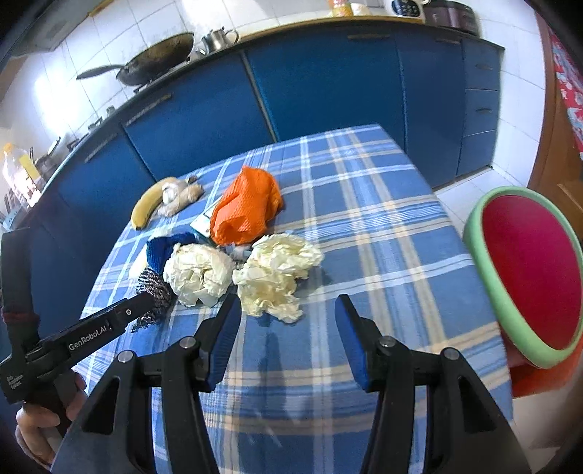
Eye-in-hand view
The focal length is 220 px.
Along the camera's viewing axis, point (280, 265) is 156 mm out.
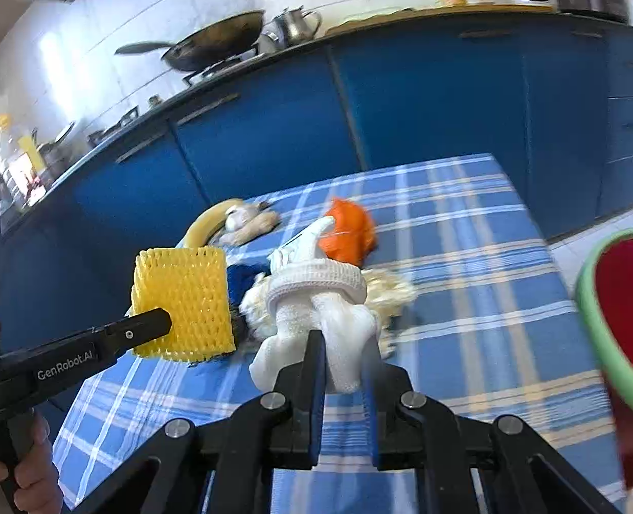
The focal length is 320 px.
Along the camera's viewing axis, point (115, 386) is 299 mm out.
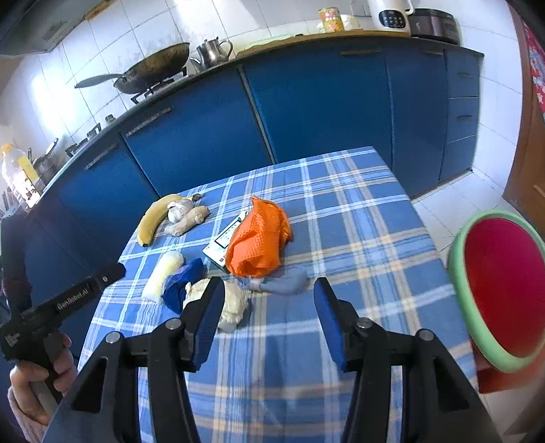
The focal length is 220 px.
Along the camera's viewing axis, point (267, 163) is 655 mm out.
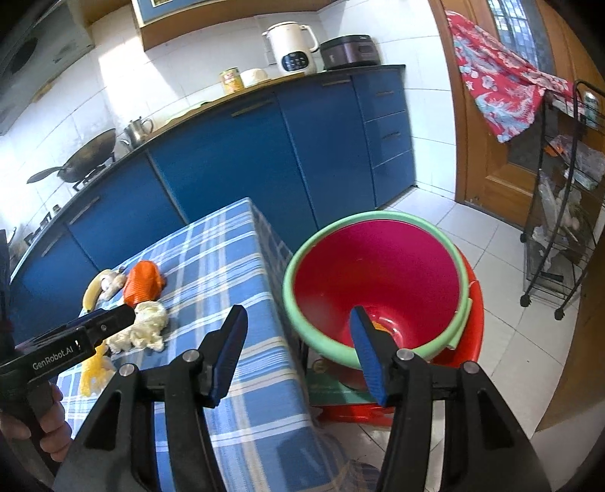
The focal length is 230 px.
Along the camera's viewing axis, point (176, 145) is 591 mm out.
